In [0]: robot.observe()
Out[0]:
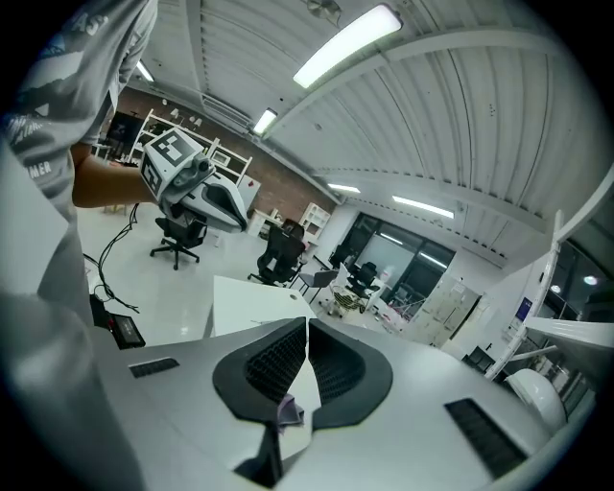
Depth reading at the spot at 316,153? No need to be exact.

3.4 meters

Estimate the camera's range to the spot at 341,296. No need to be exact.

2.1 meters

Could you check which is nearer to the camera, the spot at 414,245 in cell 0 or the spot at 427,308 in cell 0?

The spot at 427,308 in cell 0

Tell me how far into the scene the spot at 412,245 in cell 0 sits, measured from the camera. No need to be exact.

3.6 meters

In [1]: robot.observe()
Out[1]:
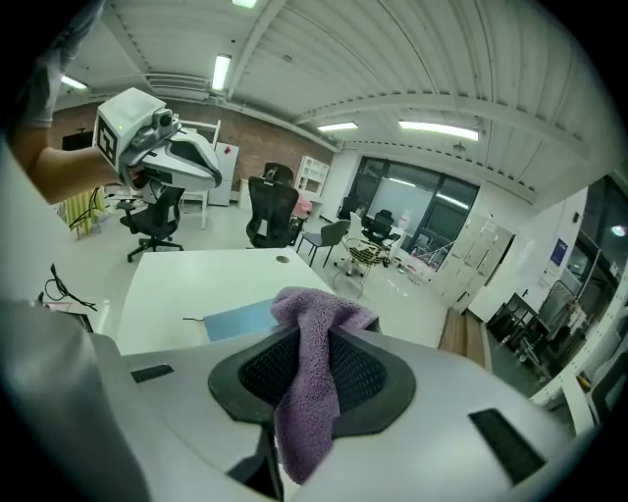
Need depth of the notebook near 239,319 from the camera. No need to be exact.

0.3 meters

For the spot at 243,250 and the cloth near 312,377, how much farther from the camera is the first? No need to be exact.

0.5 meters

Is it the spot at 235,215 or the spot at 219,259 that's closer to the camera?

The spot at 219,259

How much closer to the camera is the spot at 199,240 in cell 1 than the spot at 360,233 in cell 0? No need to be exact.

3.3 meters

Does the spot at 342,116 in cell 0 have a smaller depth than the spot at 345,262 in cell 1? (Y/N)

Y

